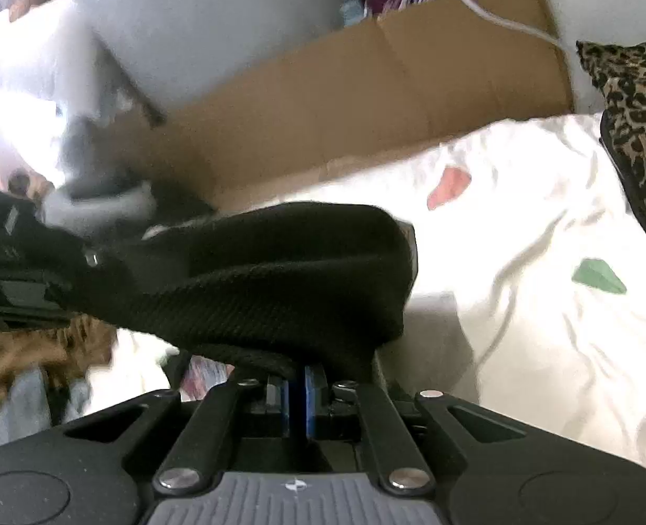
1. What depth would a depth sensor at the camera report for the cardboard box @ <381, 94>? A rough figure will do. Say it as you would aloud.
Fifty-seven centimetres
2. Could you estimate how far the surface at <98, 200> is from the camera? A rough figure will do. Say it as you would aloud.
Seventy-three centimetres
3. what is distance of the surface at <279, 418> to the camera
A rough figure will do. Say it as you would aloud.
Nine centimetres
